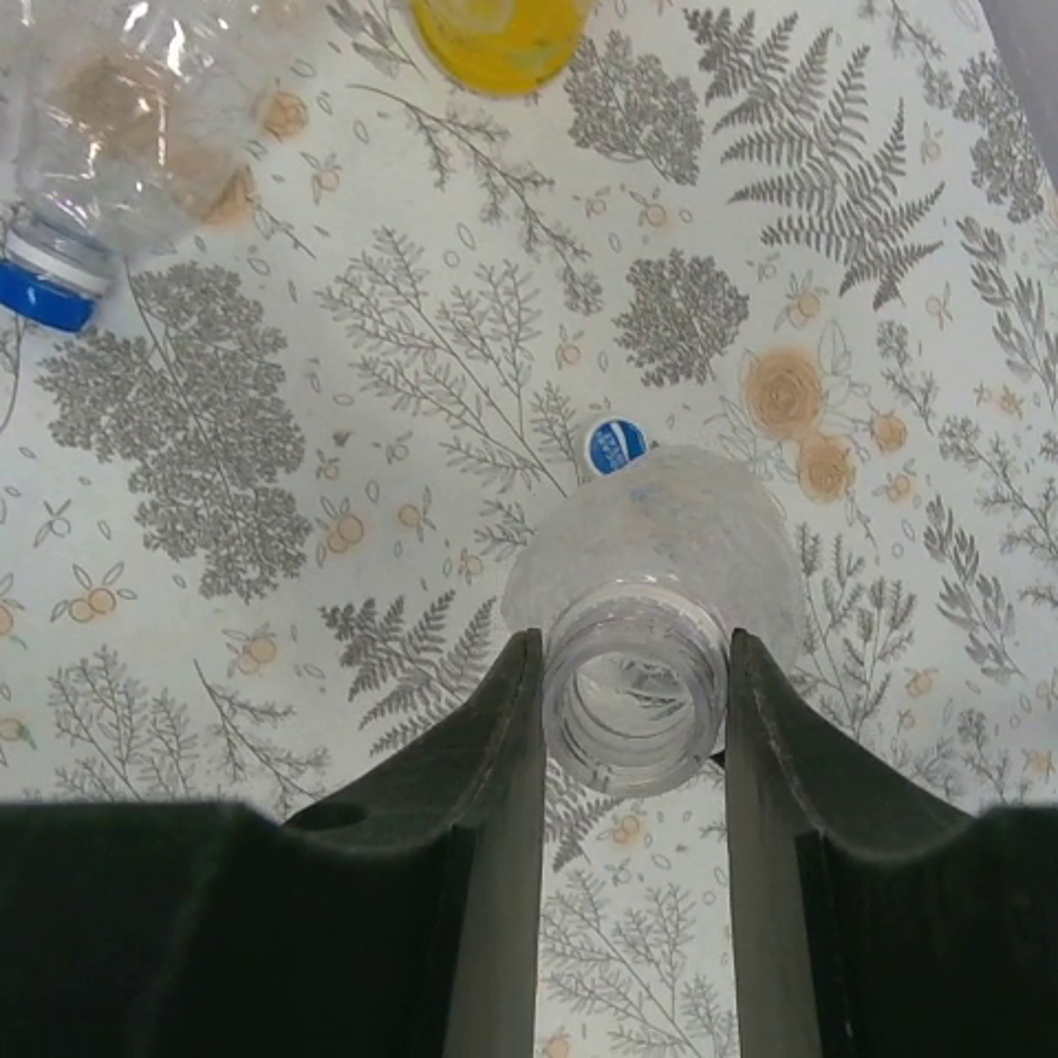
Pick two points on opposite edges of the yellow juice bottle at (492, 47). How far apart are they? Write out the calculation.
Actual span ≈ 5.8 cm
Edges: (428, 47), (576, 47)
Span in pixels = 576 - 428 = 148 px
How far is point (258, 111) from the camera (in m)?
0.33
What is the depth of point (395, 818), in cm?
7.2
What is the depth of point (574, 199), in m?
0.37
